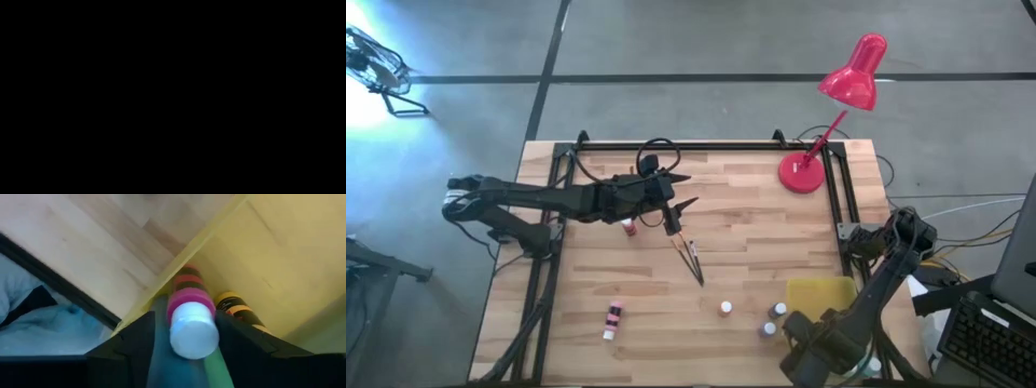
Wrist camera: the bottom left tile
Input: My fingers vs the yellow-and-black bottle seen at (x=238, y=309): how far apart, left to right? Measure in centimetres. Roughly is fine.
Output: Best guess: 5 cm to the right.
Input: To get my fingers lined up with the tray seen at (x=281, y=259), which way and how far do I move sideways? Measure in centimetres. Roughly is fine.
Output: Best guess: 10 cm to the right.
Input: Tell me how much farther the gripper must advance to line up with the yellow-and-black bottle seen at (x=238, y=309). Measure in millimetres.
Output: The yellow-and-black bottle seen at (x=238, y=309) is 46 mm ahead.
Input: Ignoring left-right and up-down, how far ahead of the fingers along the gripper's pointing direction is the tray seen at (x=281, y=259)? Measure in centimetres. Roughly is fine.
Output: 8 cm ahead.
